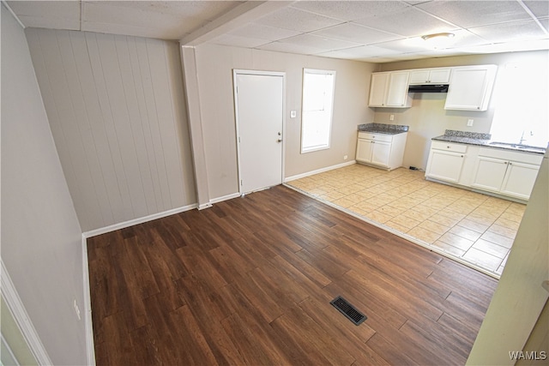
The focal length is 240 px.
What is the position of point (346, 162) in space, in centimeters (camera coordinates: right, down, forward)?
(183, -53, 622)

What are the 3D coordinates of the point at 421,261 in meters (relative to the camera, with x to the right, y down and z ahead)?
(1.63, 0.87, 2.70)

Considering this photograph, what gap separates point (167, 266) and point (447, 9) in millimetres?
3645

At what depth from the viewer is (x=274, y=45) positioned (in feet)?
11.8

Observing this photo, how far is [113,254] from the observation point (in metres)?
2.84

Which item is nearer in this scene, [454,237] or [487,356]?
[487,356]

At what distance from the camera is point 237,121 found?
4039 mm

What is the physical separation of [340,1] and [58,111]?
309cm

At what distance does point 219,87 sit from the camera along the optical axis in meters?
3.73

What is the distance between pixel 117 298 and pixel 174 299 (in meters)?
0.53

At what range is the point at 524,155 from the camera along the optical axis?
381 cm

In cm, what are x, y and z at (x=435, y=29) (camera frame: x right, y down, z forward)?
(181, -173, 274)

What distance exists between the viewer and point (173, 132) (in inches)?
139

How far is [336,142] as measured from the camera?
581 cm

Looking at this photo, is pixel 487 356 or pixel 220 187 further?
pixel 220 187

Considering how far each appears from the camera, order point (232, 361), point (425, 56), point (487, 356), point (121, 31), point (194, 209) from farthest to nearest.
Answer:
point (425, 56) → point (194, 209) → point (121, 31) → point (232, 361) → point (487, 356)

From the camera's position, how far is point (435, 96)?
5.22 meters

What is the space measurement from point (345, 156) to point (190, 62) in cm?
419

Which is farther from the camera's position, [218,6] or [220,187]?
[220,187]

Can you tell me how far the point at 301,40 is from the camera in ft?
10.9

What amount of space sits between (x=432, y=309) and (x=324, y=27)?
2.97 metres

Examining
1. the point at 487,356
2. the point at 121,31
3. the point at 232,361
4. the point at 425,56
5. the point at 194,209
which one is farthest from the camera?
the point at 425,56

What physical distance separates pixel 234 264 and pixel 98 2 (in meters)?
2.59
